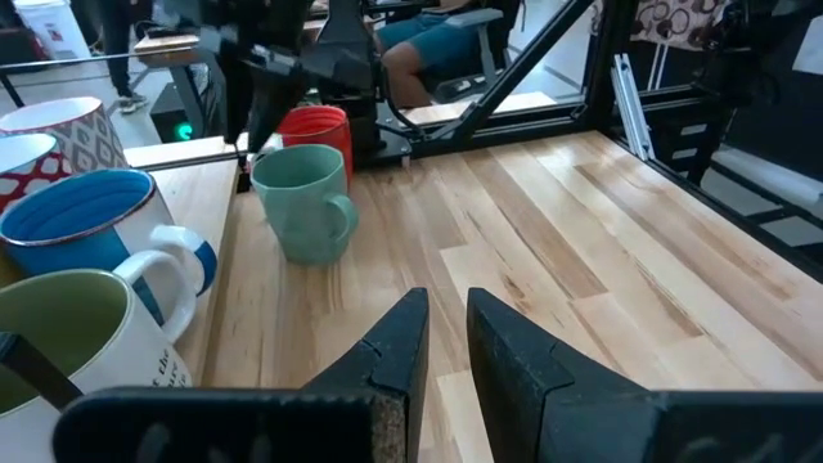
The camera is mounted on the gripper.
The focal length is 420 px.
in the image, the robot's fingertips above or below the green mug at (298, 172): below
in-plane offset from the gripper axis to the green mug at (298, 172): left by 5.1 inches, then down by 1.2 inches
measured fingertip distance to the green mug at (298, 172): 13.9 inches
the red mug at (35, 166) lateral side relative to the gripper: left
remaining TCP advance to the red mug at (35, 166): 8.3 inches
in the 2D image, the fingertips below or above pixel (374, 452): above
